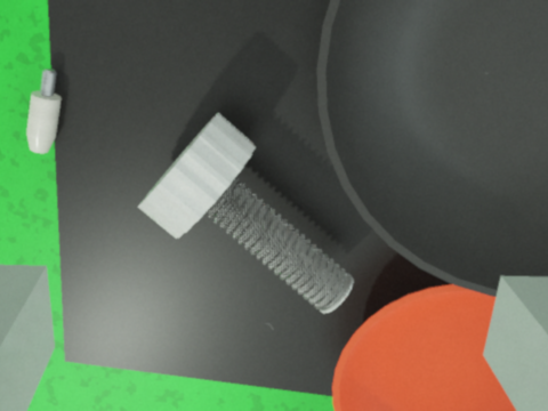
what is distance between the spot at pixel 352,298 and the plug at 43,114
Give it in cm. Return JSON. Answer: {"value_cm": 15.5}
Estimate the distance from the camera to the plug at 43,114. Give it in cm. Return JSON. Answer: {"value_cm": 25.0}
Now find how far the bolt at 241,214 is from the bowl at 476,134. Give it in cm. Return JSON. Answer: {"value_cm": 9.8}
